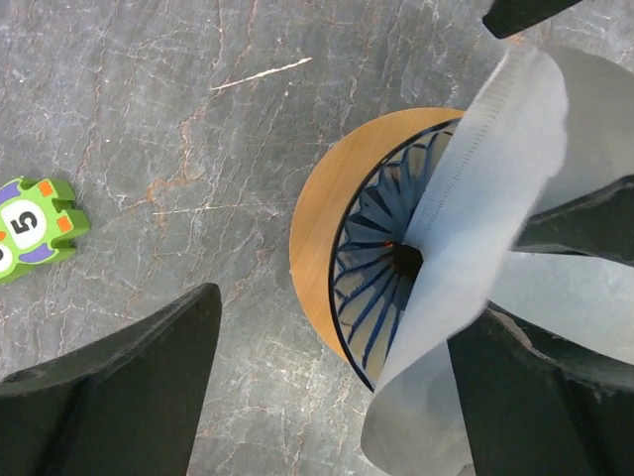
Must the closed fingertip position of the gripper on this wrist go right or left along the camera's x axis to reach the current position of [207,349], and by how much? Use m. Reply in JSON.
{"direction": "left", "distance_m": 0.039}

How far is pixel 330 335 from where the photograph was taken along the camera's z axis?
18.4 cm

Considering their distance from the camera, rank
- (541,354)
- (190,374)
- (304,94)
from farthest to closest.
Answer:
(304,94), (190,374), (541,354)

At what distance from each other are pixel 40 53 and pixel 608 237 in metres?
0.341

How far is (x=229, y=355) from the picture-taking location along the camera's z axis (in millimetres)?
284

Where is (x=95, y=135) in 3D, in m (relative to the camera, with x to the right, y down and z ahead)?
(-0.146, -0.068, 0.288)

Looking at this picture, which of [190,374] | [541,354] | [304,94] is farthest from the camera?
[304,94]

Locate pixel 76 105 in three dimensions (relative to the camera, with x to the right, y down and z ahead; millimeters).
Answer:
(-158, -87, 288)

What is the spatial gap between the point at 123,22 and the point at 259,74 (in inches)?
3.81

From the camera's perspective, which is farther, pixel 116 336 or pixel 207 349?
pixel 207 349

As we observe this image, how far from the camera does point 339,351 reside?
0.182 metres

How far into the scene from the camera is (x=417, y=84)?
0.273 metres

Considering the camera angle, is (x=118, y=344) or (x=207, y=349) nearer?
(x=118, y=344)

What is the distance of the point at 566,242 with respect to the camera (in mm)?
97

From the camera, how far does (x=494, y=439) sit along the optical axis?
0.332 feet

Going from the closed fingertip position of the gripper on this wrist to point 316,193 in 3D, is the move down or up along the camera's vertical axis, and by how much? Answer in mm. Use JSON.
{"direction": "up", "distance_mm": 38}

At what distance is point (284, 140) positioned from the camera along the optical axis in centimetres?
27.9

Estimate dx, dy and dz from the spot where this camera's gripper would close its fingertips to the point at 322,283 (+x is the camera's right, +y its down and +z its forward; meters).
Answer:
(-0.002, 0.000, 0.034)

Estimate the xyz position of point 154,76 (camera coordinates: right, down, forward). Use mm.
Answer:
(-107, -105, 285)

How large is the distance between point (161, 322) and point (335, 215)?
93 mm

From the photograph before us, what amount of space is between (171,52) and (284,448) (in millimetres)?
270

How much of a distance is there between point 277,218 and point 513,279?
0.173 metres

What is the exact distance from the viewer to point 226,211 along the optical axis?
282mm

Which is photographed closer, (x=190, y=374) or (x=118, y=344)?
(x=118, y=344)

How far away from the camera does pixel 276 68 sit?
279 mm

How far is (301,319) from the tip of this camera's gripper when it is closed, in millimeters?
136

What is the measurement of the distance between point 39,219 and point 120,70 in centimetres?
10.8
